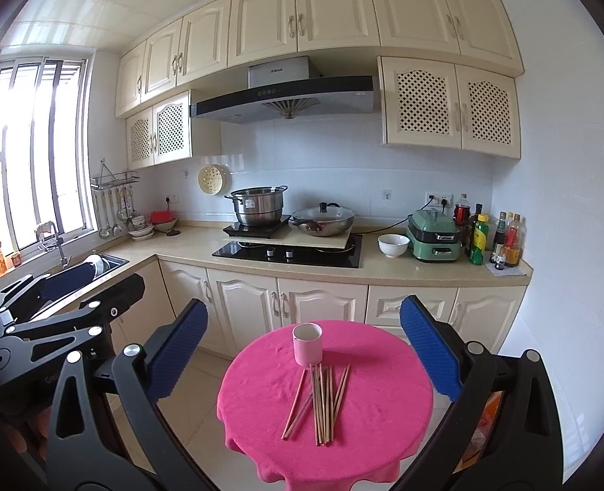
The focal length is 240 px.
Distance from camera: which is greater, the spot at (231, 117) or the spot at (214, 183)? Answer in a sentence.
In terms of distance to the camera, between the spot at (231, 117) and the spot at (214, 183) the larger belongs to the spot at (214, 183).

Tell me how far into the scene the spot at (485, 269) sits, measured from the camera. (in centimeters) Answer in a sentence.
The distance from the camera to the spot at (485, 269) is 88.4 centimeters.

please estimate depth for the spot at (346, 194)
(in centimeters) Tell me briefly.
The spot at (346, 194) is at a depth of 142.7 centimeters.

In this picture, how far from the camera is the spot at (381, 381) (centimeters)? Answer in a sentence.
The spot at (381, 381) appears at a camera distance of 55.1 centimeters.

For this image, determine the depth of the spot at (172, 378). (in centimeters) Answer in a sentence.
The camera sees the spot at (172, 378) at a depth of 7.5 centimeters.

